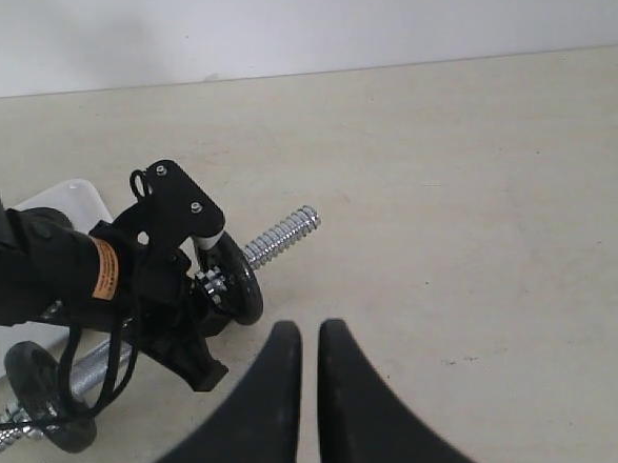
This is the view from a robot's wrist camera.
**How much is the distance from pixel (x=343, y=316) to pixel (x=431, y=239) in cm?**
11.0 centimetres

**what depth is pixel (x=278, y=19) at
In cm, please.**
60.4 centimetres

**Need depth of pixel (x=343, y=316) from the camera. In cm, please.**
44.5 centimetres

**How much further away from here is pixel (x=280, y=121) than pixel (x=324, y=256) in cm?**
12.6 centimetres

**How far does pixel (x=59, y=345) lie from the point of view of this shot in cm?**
47.0 centimetres

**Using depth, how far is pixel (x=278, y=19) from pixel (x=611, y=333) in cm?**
46.7 centimetres

